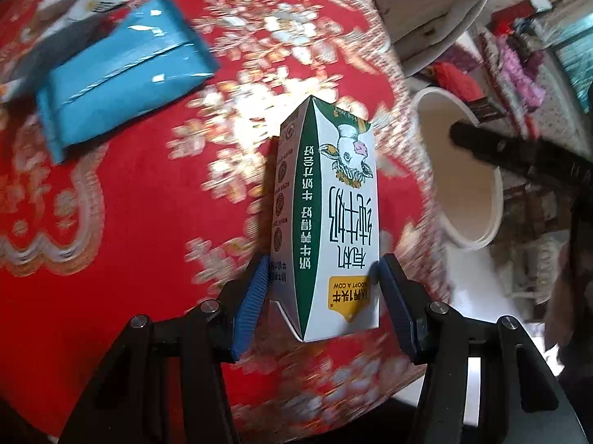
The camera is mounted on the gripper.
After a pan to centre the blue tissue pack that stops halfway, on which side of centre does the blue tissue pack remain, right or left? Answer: left
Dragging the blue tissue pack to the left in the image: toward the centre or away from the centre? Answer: away from the centre
